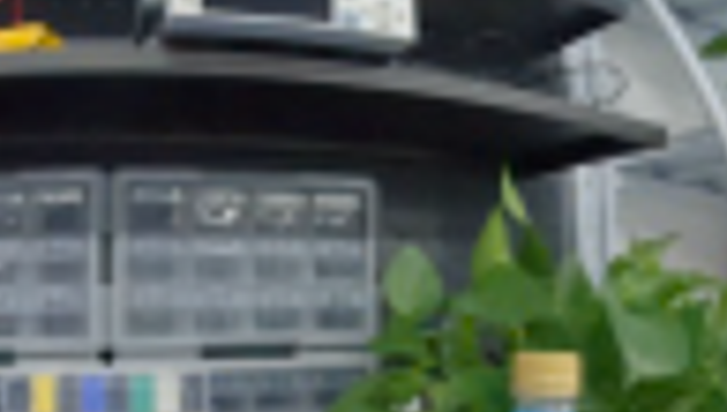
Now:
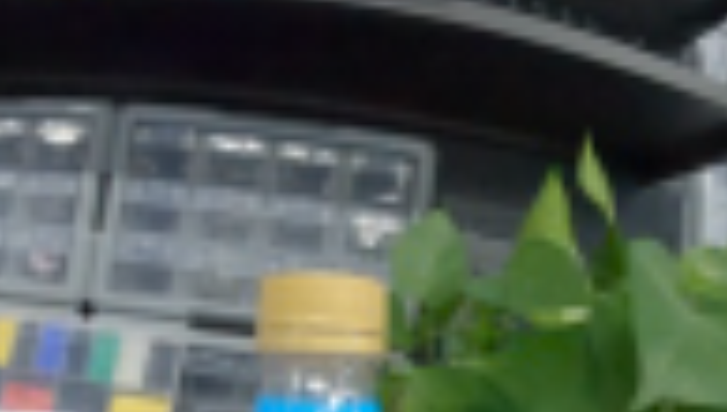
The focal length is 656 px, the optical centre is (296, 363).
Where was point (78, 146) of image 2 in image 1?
[77, 211]
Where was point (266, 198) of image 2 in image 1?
[248, 239]
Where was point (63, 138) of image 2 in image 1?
[62, 206]
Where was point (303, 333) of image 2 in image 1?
[534, 385]
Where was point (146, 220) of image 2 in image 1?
[150, 271]
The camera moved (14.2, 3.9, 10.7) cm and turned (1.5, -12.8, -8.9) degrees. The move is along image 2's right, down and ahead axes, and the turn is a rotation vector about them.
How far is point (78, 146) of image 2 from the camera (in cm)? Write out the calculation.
Same point in image 1: (77, 211)
Lens distortion: too large to triangulate
Estimated depth ≈ 54.0 cm
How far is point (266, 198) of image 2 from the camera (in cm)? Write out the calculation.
Same point in image 1: (248, 239)
Lens distortion: small
With the camera's turn undone = (248, 239) rotated by (-1.5, 12.8, 8.9) degrees = (413, 261)
Parallax in x = 413 - 266 = 147 px
Pixels from centre = 413 - 296 = 117 px
Depth = (focal length × move right - pixels from centre × move ahead) / parallax = (656 × 14.2 - 117 × 10.7) / 147 = (9315.2 - 1251.9) / 147 = 8063.3 / 147 = 54.9 cm
